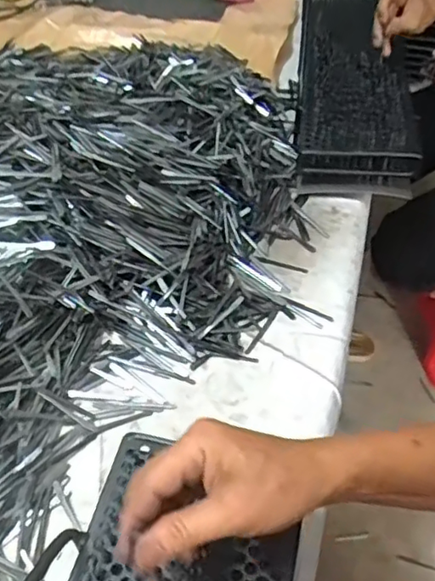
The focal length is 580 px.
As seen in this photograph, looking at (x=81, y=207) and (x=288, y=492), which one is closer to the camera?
(x=288, y=492)

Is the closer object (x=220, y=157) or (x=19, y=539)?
(x=19, y=539)

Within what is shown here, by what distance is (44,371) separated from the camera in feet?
1.833

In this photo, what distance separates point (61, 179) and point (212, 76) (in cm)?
39.8

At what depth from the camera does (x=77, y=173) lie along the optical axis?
649 millimetres

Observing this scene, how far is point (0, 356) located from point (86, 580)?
9.60 inches

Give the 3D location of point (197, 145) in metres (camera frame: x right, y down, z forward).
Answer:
(-0.027, -0.191, 0.763)

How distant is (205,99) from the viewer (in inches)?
34.34

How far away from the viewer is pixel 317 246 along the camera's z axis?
721 millimetres

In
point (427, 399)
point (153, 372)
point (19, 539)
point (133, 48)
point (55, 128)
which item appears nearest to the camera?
point (19, 539)

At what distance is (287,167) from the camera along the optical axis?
81.2 cm

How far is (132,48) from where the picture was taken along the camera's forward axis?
107.5 centimetres

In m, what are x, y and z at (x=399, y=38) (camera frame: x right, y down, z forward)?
(0.261, -0.362, 0.859)

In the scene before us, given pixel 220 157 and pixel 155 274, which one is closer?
pixel 155 274

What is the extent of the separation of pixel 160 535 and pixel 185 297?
1.101 ft

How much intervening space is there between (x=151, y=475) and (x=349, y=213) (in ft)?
1.714

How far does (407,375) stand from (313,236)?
726 mm

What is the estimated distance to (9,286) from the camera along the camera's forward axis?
0.548 metres

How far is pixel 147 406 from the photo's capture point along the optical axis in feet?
1.830

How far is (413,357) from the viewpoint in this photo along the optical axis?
1.377 meters

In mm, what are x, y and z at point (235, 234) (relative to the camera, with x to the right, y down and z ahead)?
(21, -68, 706)

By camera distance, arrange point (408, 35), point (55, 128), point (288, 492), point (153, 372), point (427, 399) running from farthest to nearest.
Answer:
point (427, 399) → point (408, 35) → point (55, 128) → point (153, 372) → point (288, 492)

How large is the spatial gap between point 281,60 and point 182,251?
23.79 inches
